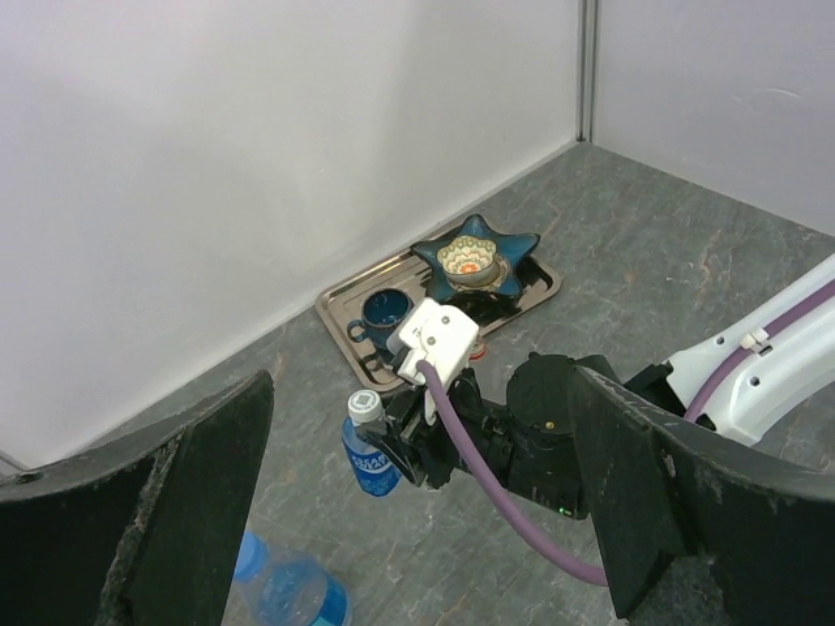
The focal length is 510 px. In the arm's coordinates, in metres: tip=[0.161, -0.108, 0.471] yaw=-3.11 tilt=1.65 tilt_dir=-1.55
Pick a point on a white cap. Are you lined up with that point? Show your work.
White cap: at (363, 404)
Going straight down, the gripper lands: below the picture
Offset right in the picture: about -0.098 m
Offset up in the picture: about 0.160 m
Picture right, in the arm's axes = (cos(yaw), sin(yaw)) = (cos(-3.11), sin(-3.11)) = (-1.000, -0.032)
Picture up, in the arm's axes = (-sin(yaw), cos(yaw)) = (0.032, -1.000)
Move = offset right * picture right + offset up * picture up = -0.098 * (-1.000, -0.032) + 0.160 * (0.032, -1.000) = (0.103, -0.157) m
Target = tip + move = (0.161, -0.108) + (0.103, -0.157) = (0.264, -0.265) m
Length of the move = sqrt(0.103^2 + (-0.157)^2) = 0.188 m
Lined up (within 0.02 m)? 0.188 >= 0.02, so no
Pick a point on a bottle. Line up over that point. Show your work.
Bottle: at (379, 476)
Going straight down, the gripper lands: below the picture
Offset right in the picture: about -0.101 m
Offset up in the picture: about 0.129 m
Picture right, in the arm's axes = (cos(yaw), sin(yaw)) = (cos(-3.11), sin(-3.11)) = (-1.000, -0.032)
Picture up, in the arm's axes = (-sin(yaw), cos(yaw)) = (0.032, -1.000)
Move = offset right * picture right + offset up * picture up = -0.101 * (-1.000, -0.032) + 0.129 * (0.032, -1.000) = (0.105, -0.126) m
Target = tip + move = (0.161, -0.108) + (0.105, -0.126) = (0.266, -0.234) m
Length of the move = sqrt(0.105^2 + (-0.126)^2) = 0.164 m
Lined up already (within 0.02 m)? 0.164 >= 0.02, so no
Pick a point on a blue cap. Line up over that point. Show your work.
Blue cap: at (253, 551)
Going straight down, the gripper lands: below the picture
Offset right in the picture: about -0.181 m
Offset up in the picture: about 0.050 m
Picture right, in the arm's axes = (cos(yaw), sin(yaw)) = (cos(-3.11), sin(-3.11)) = (-1.000, -0.032)
Picture up, in the arm's axes = (-sin(yaw), cos(yaw)) = (0.032, -1.000)
Move = offset right * picture right + offset up * picture up = -0.181 * (-1.000, -0.032) + 0.050 * (0.032, -1.000) = (0.183, -0.044) m
Target = tip + move = (0.161, -0.108) + (0.183, -0.044) = (0.344, -0.152) m
Length of the move = sqrt(0.183^2 + (-0.044)^2) = 0.188 m
Lined up already (within 0.02 m)? 0.188 >= 0.02, so no
